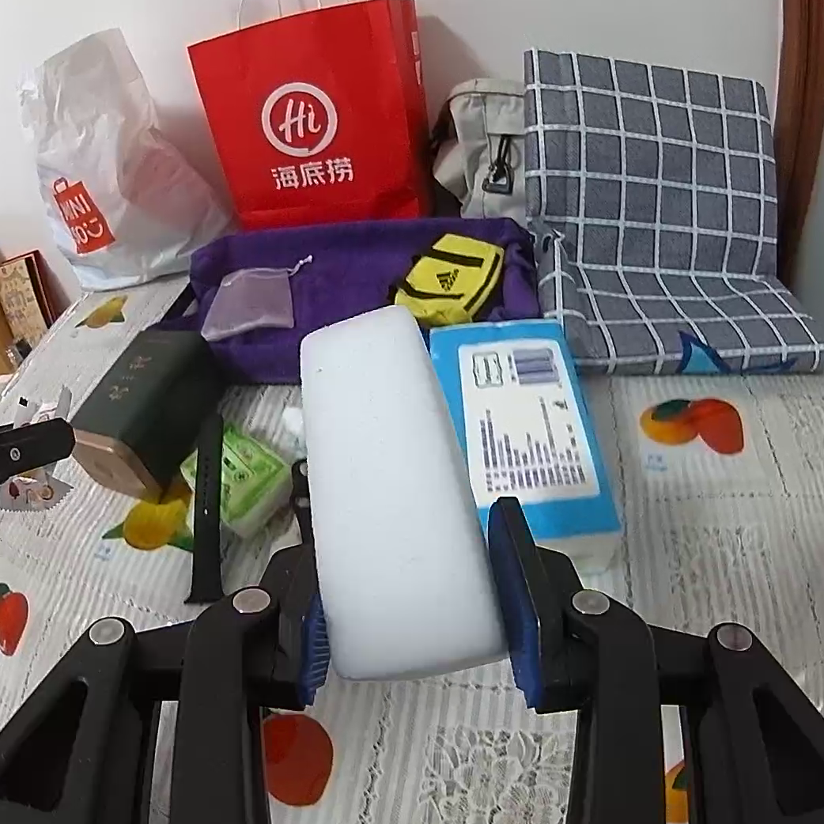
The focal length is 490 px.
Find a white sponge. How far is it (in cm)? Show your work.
Location: (396, 497)
Endpoints: (311, 510), (470, 480)
Size in pixels = sqrt((470 - 311)^2 + (510 - 480)^2) = 162 px
Real size ≈ 3.5 cm
Distance from the camera = focal length * real size / size in pixels = 490 * 3.5 / 162 = 10.6 cm
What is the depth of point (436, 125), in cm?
51.8
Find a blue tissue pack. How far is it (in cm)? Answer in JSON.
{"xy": [527, 432], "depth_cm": 25.4}
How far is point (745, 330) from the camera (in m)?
0.333
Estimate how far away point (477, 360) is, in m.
0.294
